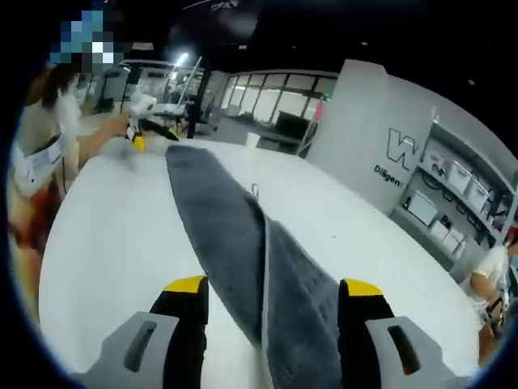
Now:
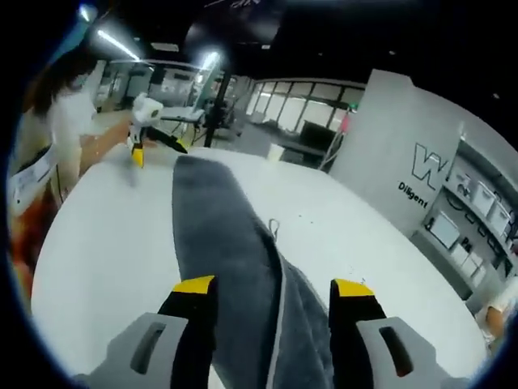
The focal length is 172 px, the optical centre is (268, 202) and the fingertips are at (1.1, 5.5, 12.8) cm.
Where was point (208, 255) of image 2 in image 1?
[208, 219]
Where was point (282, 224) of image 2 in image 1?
[264, 192]
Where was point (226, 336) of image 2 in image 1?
[225, 284]
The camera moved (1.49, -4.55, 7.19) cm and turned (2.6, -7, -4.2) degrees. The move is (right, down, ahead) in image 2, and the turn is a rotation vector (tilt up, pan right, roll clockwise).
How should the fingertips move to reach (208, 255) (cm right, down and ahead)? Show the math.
Same point in image 1: (208, 219)
Lens distortion: too large to triangulate
Depth by eye ≈ 23.2 cm
Right of the camera ≈ -8.8 cm
Down from the camera ≈ 7.8 cm
From the fingertips = (right, down, depth) - fingertips = (-8.8, 7.8, 23.2) - (1.1, 5.5, 12.8) = (-9.9, 2.3, 10.4) cm
Between the fingers? no
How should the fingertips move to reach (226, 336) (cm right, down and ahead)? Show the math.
Same point in image 1: (225, 284)
Lens distortion: too large to triangulate
Depth by eye ≈ 14.0 cm
Right of the camera ≈ -4.6 cm
Down from the camera ≈ 14.6 cm
From the fingertips = (right, down, depth) - fingertips = (-4.6, 14.6, 14.0) - (1.1, 5.5, 12.8) = (-5.7, 9.1, 1.2) cm
Between the fingers? no
